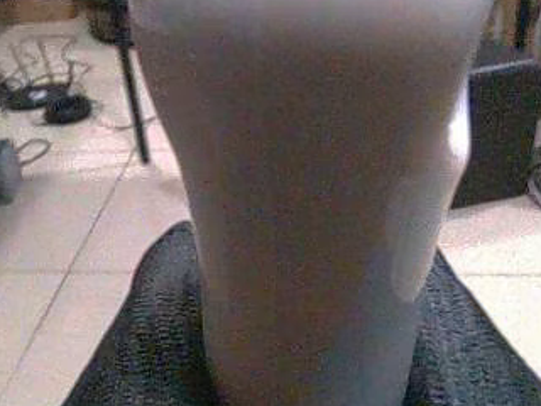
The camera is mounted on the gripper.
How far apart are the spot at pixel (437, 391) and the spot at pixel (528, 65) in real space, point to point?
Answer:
1259 millimetres.
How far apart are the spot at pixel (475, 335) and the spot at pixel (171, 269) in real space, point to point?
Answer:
31 millimetres.
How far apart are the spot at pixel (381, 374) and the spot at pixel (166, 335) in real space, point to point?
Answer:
20 millimetres.
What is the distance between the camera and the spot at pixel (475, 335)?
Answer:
67 millimetres.
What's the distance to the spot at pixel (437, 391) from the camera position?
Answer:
63 millimetres.
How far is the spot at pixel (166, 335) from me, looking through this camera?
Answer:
65 millimetres.
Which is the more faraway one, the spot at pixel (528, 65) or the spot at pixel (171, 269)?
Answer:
The spot at pixel (528, 65).
